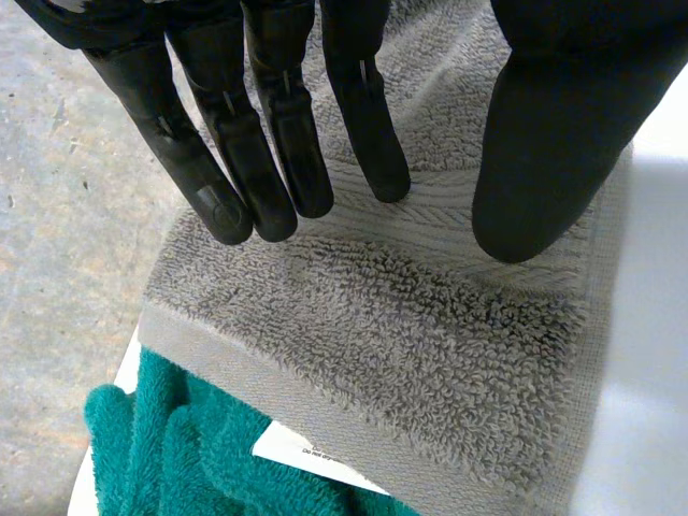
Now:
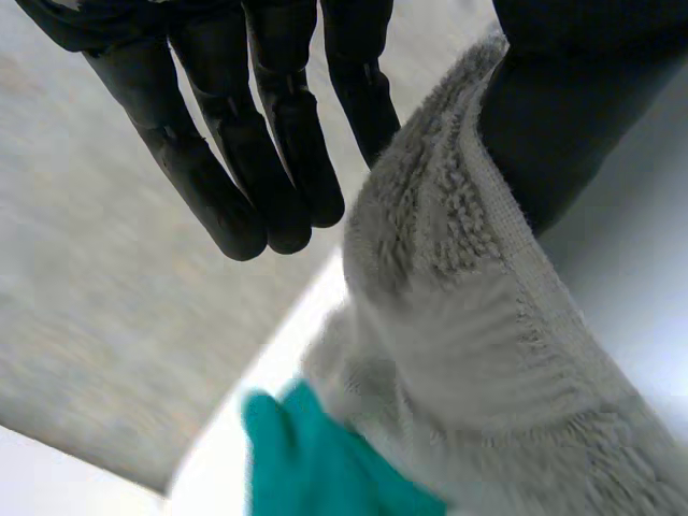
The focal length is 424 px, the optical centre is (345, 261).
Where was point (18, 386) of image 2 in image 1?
out of view
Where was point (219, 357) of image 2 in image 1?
[81, 354]
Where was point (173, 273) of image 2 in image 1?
out of view
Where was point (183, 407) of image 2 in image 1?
[55, 422]
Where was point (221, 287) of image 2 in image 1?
[52, 275]
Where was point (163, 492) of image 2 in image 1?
out of view
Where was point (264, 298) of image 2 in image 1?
[114, 273]
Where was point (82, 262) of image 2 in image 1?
out of view
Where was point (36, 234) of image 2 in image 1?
out of view
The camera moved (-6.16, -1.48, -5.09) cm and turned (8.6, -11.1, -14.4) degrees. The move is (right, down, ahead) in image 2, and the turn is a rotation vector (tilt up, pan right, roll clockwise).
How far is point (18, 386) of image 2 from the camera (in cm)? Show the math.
In image 1: out of view, so can't triangulate
Depth ≈ 46.2 cm
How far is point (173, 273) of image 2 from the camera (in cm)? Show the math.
In image 1: out of view, so can't triangulate
Depth ≈ 50.5 cm
